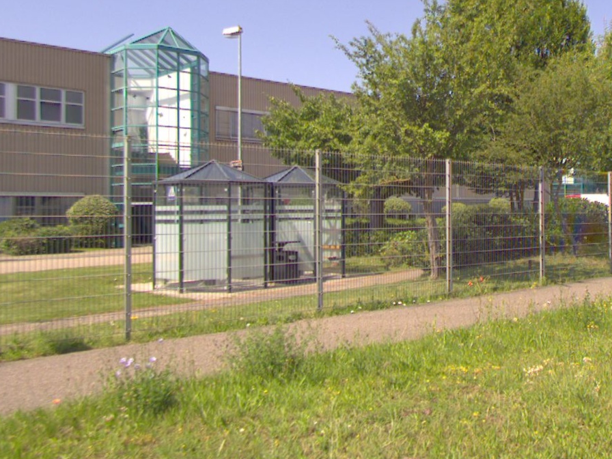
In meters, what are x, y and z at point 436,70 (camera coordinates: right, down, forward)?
(2.16, -2.53, 10.95)

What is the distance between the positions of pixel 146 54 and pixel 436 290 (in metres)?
37.1

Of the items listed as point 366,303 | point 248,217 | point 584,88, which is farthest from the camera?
point 584,88

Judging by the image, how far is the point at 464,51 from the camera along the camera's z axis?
37.4 feet

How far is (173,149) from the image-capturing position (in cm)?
4435

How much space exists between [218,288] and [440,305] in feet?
25.3

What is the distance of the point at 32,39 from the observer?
122ft

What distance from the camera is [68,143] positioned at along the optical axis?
38362 mm

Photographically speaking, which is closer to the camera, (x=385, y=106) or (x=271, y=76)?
(x=385, y=106)

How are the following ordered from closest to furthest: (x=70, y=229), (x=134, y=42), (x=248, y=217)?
(x=248, y=217) < (x=70, y=229) < (x=134, y=42)

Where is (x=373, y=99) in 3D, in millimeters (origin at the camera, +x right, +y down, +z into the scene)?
(1280, -2350, 12613)

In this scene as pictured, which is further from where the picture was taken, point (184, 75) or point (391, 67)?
point (184, 75)

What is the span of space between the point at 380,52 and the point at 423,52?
2016 millimetres

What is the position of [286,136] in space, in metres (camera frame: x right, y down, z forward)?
(-0.59, -3.03, 23.23)

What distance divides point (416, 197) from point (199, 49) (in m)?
32.9

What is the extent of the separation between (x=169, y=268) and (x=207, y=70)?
27.0 m

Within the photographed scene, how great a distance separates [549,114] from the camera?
617 inches

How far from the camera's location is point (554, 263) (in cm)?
1462

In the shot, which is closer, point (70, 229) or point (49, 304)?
point (49, 304)

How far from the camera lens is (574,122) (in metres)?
15.2

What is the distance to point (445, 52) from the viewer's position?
12.1m

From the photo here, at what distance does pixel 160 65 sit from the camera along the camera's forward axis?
44599 mm

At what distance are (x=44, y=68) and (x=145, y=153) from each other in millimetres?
8012
